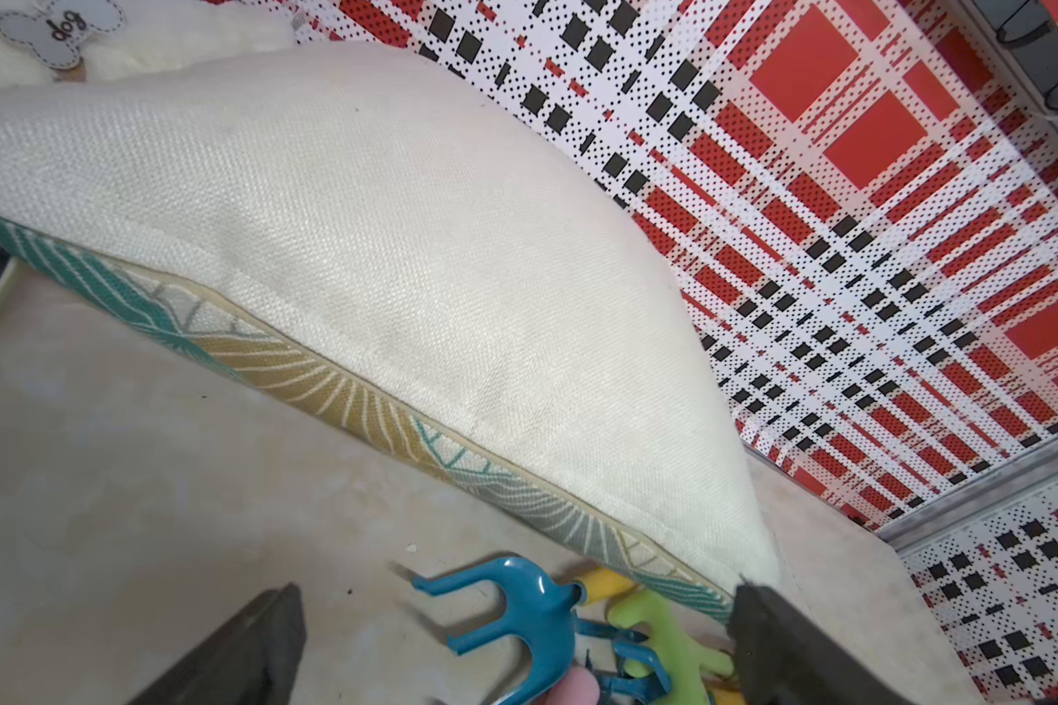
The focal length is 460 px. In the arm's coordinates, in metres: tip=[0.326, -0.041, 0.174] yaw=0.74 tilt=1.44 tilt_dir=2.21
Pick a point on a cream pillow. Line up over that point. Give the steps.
Cream pillow: pixel (312, 213)
Where the gripper would land: below the image
Error right in the image ≈ -0.082 m
Error up in the image ≈ 0.128 m
Image right, in the arm's axes = (cos(yaw), sin(yaw)) = (cos(0.74), sin(0.74)) = (0.738, 0.674)
Image up, in the arm's axes = (-sin(yaw), cos(yaw)) = (-0.674, 0.738)
Move = error right · image right + error up · image up = -0.082 · (0.738, 0.674) + 0.128 · (-0.674, 0.738) = (-0.147, 0.039) m
Target = tip + move = (0.326, -0.041) + (-0.147, 0.039) = (0.179, -0.002) m
Distance to move = √((-0.147)² + 0.039²) = 0.152 m
Already lined up (within 0.02 m)? 0.152 ≥ 0.02, so no
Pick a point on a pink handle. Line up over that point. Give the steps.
Pink handle: pixel (572, 699)
Where the gripper would land: below the image
Error right in the image ≈ 0.131 m
Error up in the image ≈ 0.048 m
Image right, in the arm's axes = (cos(yaw), sin(yaw)) = (cos(0.74), sin(0.74)) = (0.738, 0.674)
Image up, in the arm's axes = (-sin(yaw), cos(yaw)) = (-0.674, 0.738)
Move = error right · image right + error up · image up = 0.131 · (0.738, 0.674) + 0.048 · (-0.674, 0.738) = (0.064, 0.124) m
Target = tip + move = (0.326, -0.041) + (0.064, 0.124) = (0.390, 0.083) m
Distance to move = √(0.064² + 0.124²) = 0.140 m
Already lined up (within 0.02 m)? 0.140 ≥ 0.02, so no
